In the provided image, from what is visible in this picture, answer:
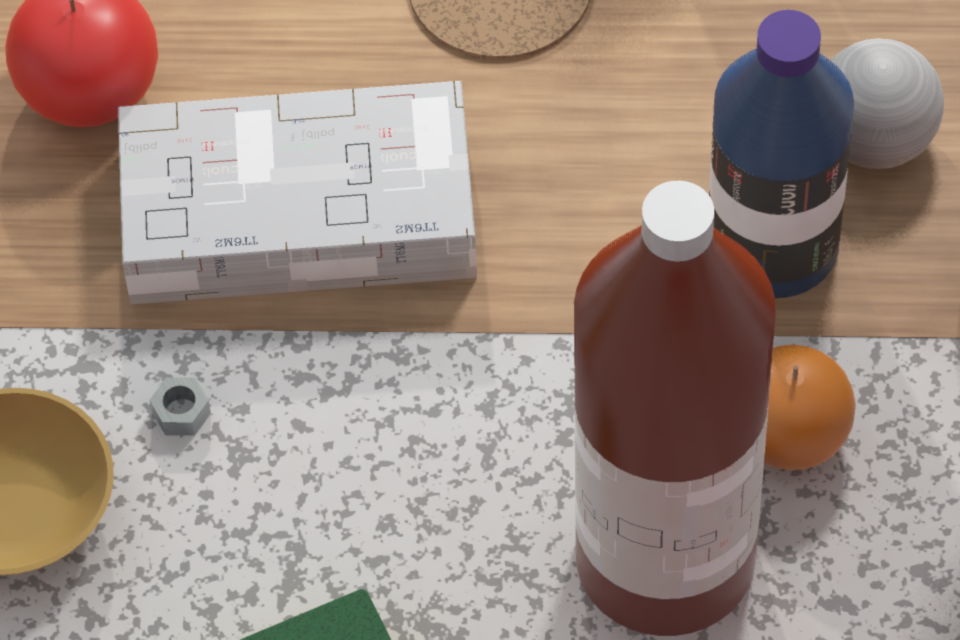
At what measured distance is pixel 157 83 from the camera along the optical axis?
6.471 ft

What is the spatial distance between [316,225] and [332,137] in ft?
0.176

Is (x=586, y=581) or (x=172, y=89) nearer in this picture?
(x=586, y=581)

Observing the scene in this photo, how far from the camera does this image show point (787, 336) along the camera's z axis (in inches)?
74.12

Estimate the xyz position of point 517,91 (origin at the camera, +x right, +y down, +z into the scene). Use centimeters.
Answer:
(2.0, -12.0, 196.4)

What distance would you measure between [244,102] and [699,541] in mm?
366

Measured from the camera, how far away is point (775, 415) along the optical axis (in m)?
1.800

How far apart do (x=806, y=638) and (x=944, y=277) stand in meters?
0.218

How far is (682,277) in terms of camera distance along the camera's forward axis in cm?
156.8

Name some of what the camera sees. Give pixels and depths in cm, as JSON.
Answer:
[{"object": "nut", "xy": [175, 393], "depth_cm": 186.7}, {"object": "box", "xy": [295, 192], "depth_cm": 188.6}]

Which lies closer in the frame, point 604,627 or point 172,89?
point 604,627

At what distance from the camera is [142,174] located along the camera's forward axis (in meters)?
1.894

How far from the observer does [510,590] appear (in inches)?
71.36

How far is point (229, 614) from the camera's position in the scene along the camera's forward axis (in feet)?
5.937

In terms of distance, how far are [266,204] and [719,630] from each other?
0.317 metres

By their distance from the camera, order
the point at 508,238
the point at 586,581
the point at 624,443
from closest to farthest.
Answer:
the point at 624,443 < the point at 586,581 < the point at 508,238

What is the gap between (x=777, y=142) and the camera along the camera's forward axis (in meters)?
1.781

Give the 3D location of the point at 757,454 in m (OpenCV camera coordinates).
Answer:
(0.126, 0.061, 1.691)
